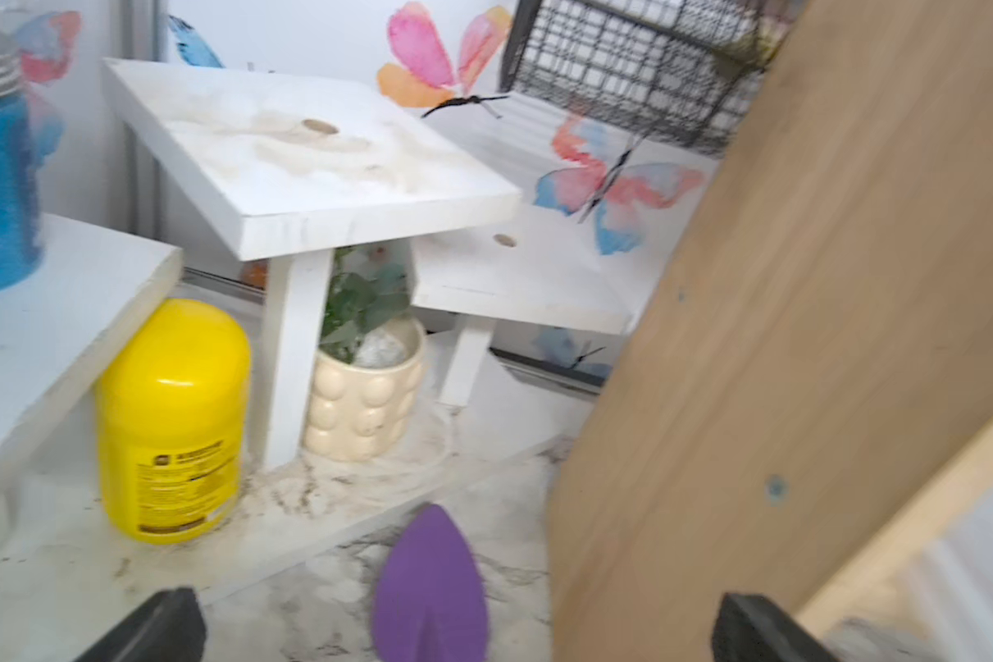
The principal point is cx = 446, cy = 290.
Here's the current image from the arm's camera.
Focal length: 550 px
<question>Taking the camera as the origin, where is the purple trowel? Express it as x, y, z in mm along x right, y down, z forward.</question>
<answer>(-16, 167, 334)</answer>
<question>The camera defines the axes x right, y down, z forward. What's the position of the yellow bottle relative to it in mm?</question>
<answer>(-131, 35, 255)</answer>
